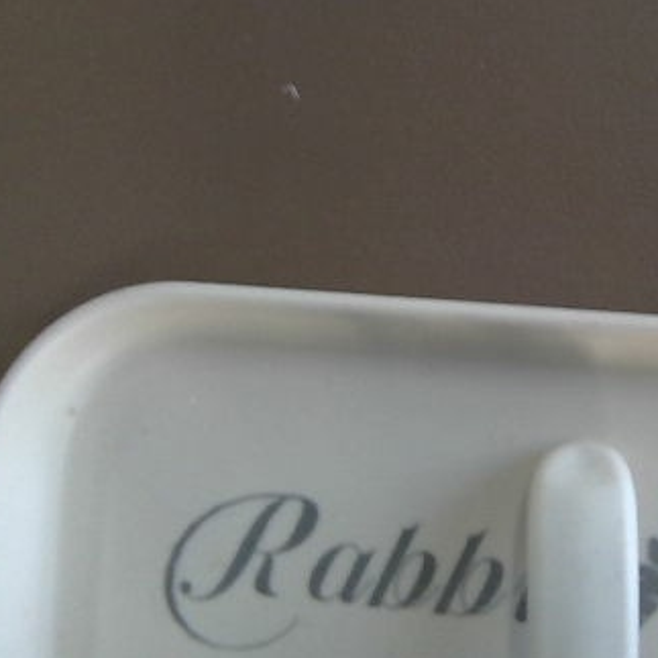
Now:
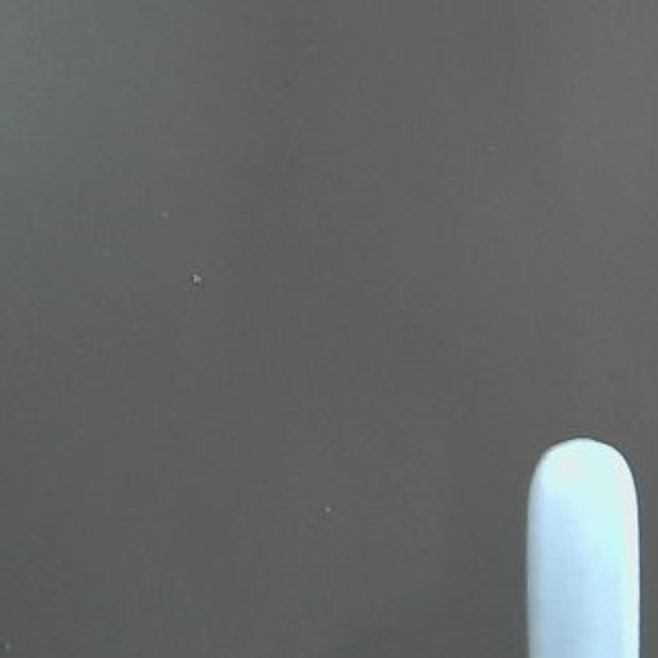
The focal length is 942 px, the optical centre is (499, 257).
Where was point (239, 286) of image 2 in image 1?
out of view
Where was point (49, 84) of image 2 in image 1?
out of view
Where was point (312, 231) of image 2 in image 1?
out of view
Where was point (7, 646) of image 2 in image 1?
out of view
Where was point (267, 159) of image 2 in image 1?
out of view
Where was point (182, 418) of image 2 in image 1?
out of view
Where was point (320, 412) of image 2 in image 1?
out of view
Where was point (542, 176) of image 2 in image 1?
out of view
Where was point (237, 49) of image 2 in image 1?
out of view
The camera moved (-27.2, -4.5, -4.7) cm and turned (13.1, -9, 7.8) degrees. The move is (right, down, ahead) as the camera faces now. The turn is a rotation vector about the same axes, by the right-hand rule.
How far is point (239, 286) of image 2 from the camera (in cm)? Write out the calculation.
Match in image 1: out of view, so can't triangulate
Depth by eye ≈ 33.1 cm
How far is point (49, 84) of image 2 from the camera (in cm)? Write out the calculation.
Match in image 1: out of view, so can't triangulate
Depth by eye ≈ 37.4 cm
